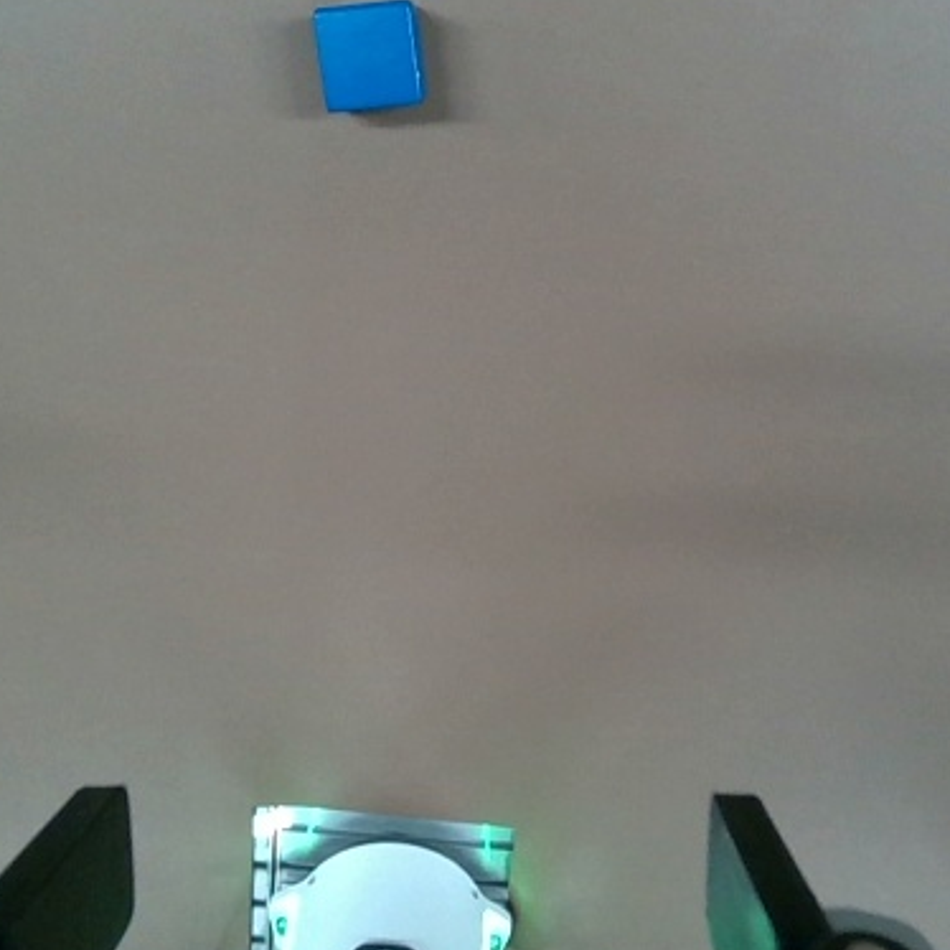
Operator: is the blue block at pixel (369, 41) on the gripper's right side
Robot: No
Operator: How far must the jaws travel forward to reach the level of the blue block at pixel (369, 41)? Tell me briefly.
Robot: About 35.6cm.
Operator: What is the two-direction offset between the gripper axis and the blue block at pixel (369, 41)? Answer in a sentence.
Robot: It's 5.0cm to the left and 22.9cm up in the gripper's frame.
